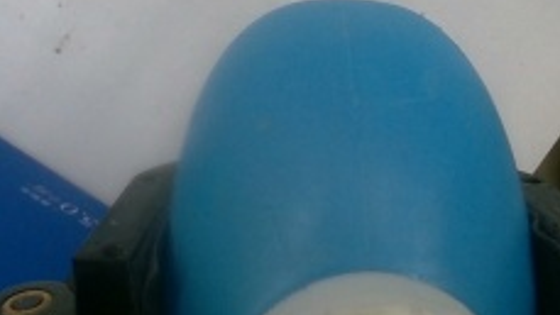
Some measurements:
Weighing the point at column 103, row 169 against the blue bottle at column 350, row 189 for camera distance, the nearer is the blue bottle at column 350, row 189.
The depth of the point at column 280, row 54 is 9.2 centimetres.
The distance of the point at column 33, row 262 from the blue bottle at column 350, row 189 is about 14.7 centimetres.
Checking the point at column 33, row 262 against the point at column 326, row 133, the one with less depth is the point at column 326, row 133.
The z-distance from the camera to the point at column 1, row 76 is 25.3 centimetres.
